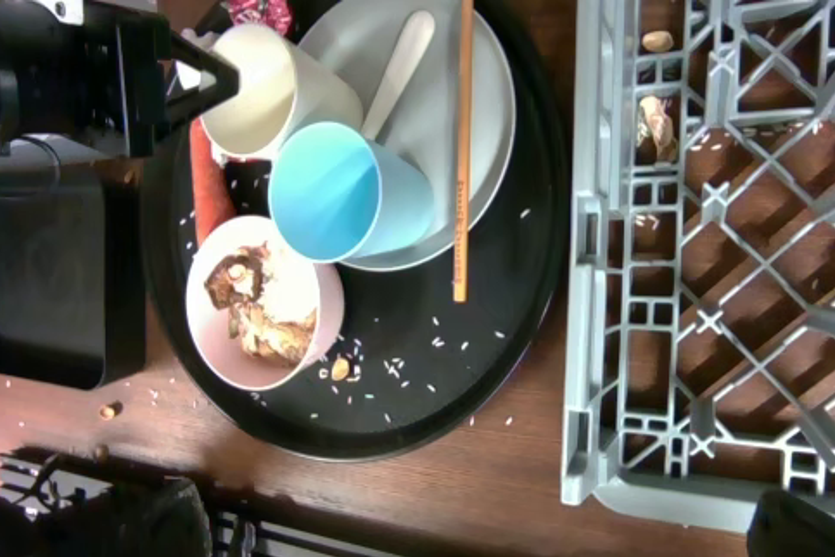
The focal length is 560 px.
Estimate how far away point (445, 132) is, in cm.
37.2
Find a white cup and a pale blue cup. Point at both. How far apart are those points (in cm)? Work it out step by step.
White cup: at (312, 89), depth ≈ 33.4 cm
Pale blue cup: at (350, 198), depth ≈ 35.9 cm
Gap across the image ≈ 6.3 cm
Depth gap = 35.9 - 33.4 = 2.5 cm
Straight-line distance = √(gap across the image² + depth gap²) = √(6.3² + 2.5²) = 6.8 cm
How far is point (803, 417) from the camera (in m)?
0.29
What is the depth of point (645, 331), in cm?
32.4
